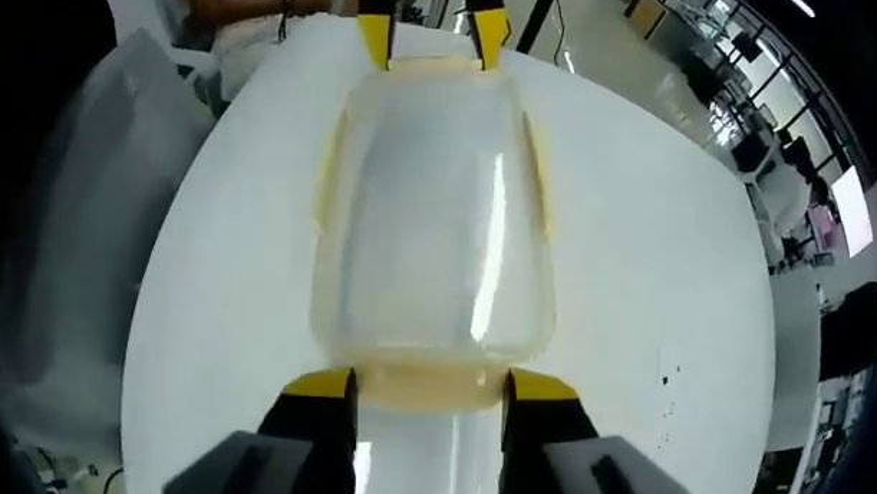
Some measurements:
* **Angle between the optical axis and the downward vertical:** 24 deg
